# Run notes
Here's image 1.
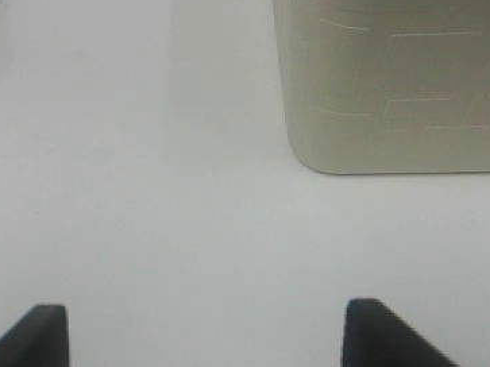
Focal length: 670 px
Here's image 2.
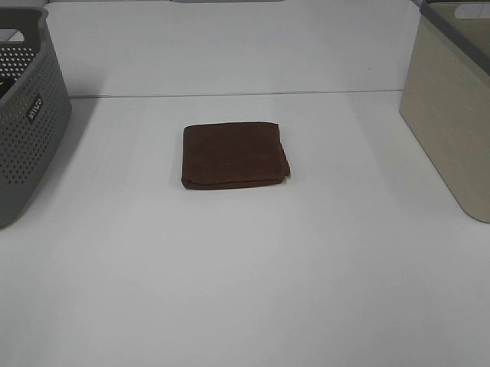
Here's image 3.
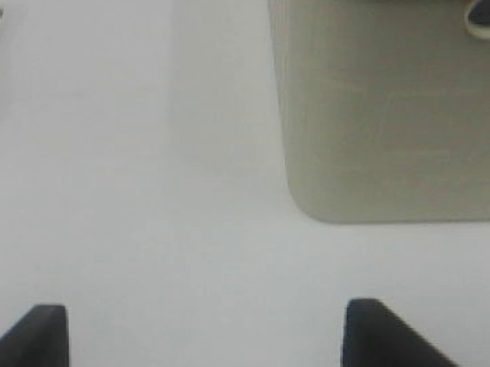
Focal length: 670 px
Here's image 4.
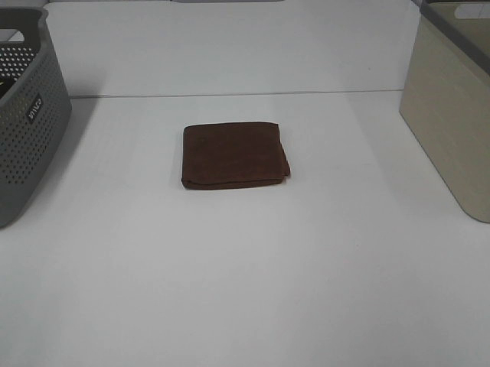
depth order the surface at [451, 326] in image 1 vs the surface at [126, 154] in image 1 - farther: The surface at [126, 154] in image 1.
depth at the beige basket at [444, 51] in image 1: 37.4 cm.
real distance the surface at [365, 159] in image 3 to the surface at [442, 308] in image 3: 10.7 cm.
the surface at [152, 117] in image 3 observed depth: 52.9 cm.
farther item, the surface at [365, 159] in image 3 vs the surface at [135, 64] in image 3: The surface at [135, 64] in image 3.
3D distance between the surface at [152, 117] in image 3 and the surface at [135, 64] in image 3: 6.5 cm.
